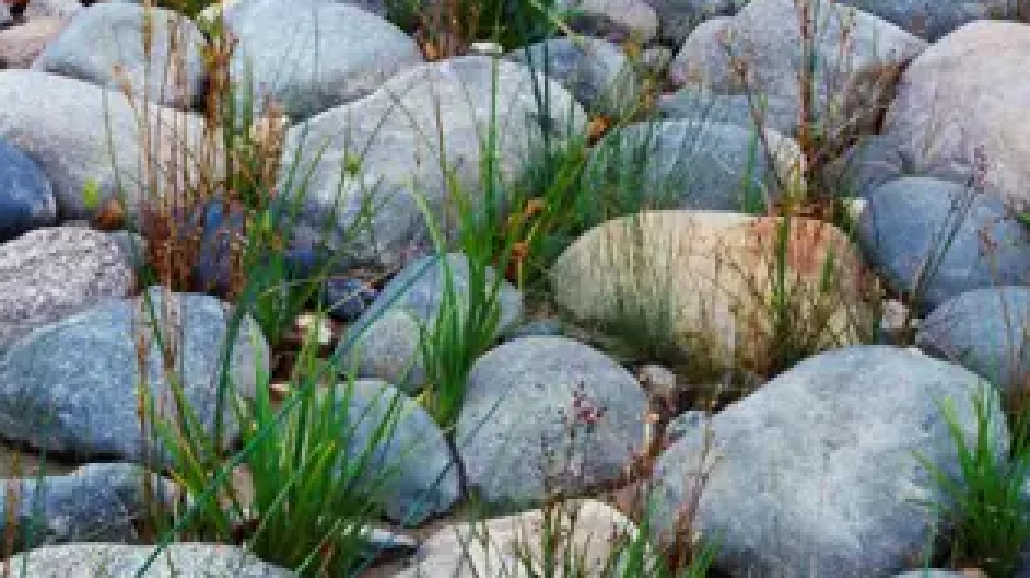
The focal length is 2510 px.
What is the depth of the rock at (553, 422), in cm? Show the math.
Edges: (454, 425), (651, 424)
Physical size ≈ 22.4 cm
Apparent size = √((651 − 454)² + (425 − 424)²) = 197 px
Depth = focal length × physical size / apparent size = 2510 × 22.4 / 197 = 285.4 cm
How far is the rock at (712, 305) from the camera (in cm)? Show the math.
Edges: (548, 289), (878, 301)
Physical size ≈ 40.1 cm
Apparent size = √((878 − 548)² + (301 − 289)²) = 330 px
Depth = focal length × physical size / apparent size = 2510 × 40.1 / 330 = 305.0 cm
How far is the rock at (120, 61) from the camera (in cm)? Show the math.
Edges: (46, 44), (206, 91)
Physical size ≈ 23.4 cm
Apparent size = √((206 − 46)² + (91 − 44)²) = 167 px
Depth = focal length × physical size / apparent size = 2510 × 23.4 / 167 = 351.7 cm
